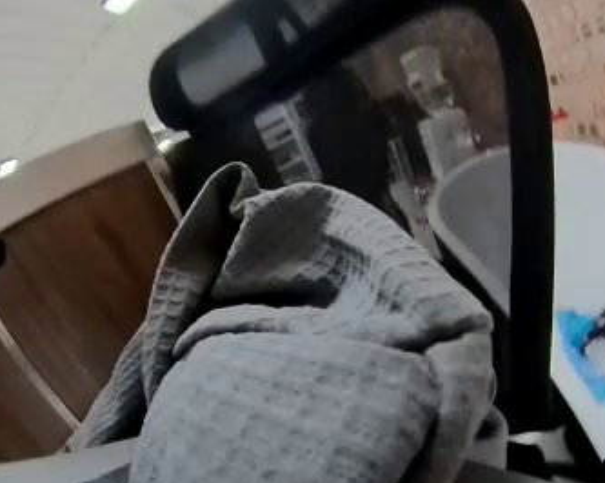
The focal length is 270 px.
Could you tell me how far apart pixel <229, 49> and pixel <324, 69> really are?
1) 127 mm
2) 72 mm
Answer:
1
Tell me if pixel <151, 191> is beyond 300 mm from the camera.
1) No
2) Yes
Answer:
2
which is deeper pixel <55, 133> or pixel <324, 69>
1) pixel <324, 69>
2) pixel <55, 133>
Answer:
2
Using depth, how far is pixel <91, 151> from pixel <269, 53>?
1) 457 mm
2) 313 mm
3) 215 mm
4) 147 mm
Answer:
2
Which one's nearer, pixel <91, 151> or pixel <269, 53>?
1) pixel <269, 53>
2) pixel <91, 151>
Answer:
1
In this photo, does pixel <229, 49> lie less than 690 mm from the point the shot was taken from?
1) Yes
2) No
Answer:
1
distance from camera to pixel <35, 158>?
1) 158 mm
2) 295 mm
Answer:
2
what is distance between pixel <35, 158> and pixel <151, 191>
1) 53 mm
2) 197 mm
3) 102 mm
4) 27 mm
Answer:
2
